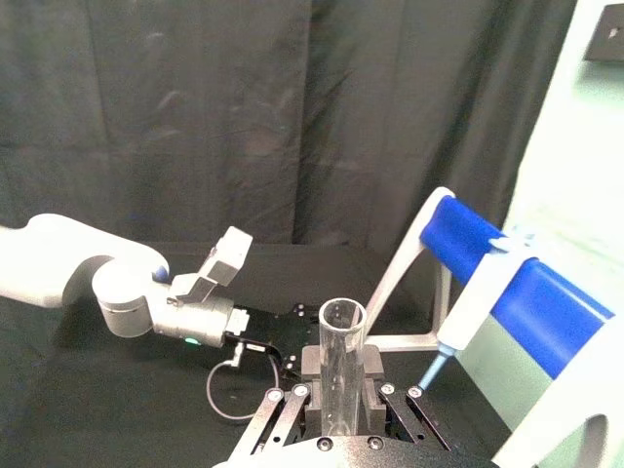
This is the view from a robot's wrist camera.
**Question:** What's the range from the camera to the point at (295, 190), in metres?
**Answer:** From where the picture was taken, the point at (295, 190) is about 0.846 m away.

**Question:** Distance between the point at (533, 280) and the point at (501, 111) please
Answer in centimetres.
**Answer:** The distance of the point at (533, 280) from the point at (501, 111) is about 56.6 cm.

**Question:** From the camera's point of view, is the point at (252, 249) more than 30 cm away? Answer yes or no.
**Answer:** Yes

